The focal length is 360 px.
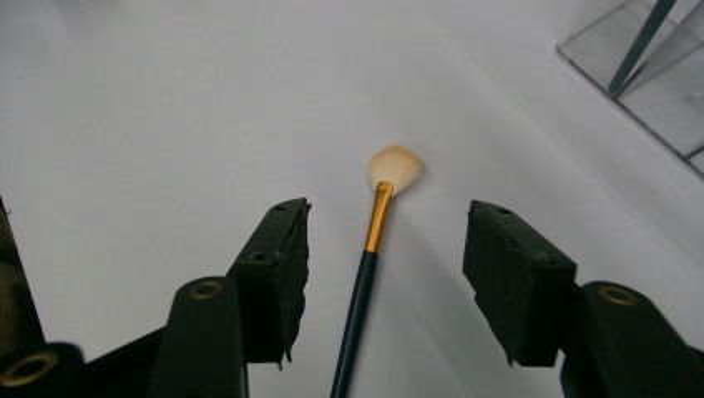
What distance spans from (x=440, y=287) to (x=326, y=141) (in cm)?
9.5

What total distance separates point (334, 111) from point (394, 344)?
123 millimetres

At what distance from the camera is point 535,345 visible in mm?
73

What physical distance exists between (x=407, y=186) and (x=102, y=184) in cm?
17.6

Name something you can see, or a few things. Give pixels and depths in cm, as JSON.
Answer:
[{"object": "brush", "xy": [377, 224], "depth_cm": 16.9}, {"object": "organizer", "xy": [656, 75], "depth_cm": 15.3}]

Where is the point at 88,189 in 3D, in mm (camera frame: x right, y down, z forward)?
(-154, -5, 210)

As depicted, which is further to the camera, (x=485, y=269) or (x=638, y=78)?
(x=638, y=78)

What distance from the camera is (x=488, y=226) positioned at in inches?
3.46

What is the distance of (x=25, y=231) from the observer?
0.208 m

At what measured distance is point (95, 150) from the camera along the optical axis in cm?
22.0

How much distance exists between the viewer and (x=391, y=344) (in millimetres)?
156

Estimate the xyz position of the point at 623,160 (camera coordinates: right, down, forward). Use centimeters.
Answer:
(12.7, -1.8, 16.8)

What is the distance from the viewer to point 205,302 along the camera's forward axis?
64mm

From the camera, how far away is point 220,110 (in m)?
0.213

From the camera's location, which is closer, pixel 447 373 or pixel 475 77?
pixel 447 373

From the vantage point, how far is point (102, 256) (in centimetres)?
19.4

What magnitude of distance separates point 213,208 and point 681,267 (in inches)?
8.53

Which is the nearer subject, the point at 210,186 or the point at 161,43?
the point at 210,186
